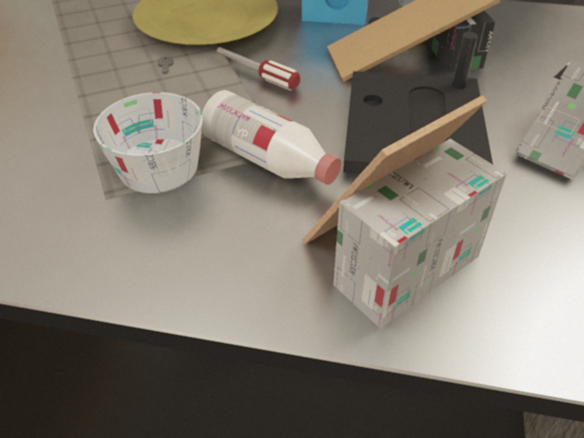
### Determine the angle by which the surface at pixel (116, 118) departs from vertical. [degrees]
11

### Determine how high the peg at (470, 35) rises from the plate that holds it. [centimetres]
6.9

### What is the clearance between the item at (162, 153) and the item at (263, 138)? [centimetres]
0.8

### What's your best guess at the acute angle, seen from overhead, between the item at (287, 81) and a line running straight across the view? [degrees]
38

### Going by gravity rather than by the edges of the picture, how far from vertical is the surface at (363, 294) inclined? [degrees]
0

